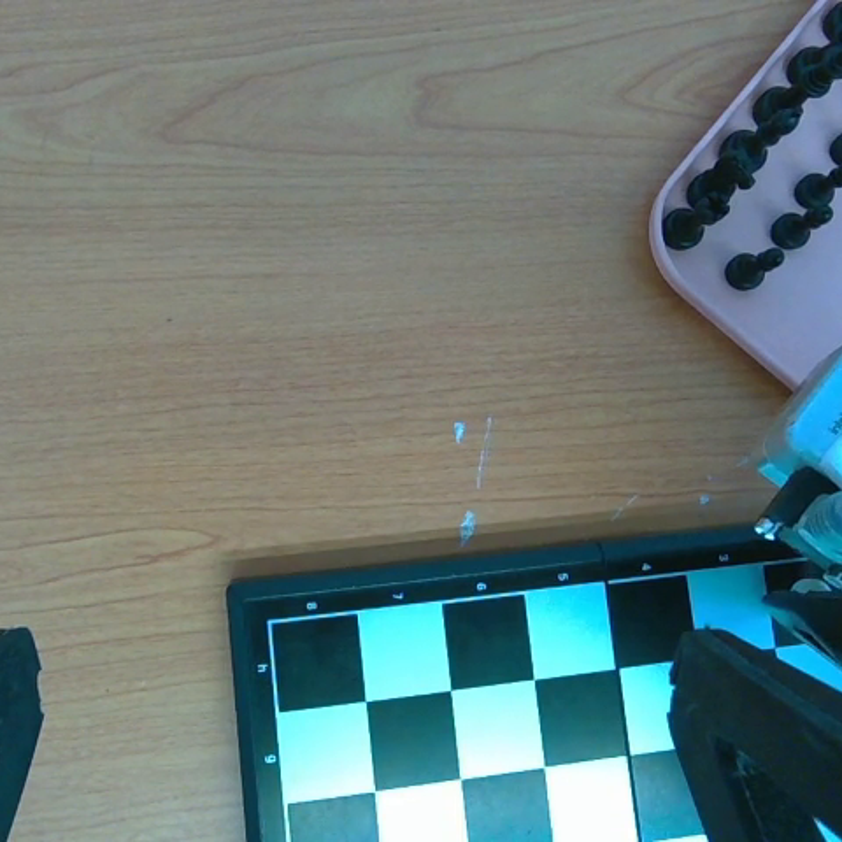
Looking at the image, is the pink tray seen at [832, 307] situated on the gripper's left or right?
From what I can see, right.
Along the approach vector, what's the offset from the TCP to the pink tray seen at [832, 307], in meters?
Close to 0.215 meters.
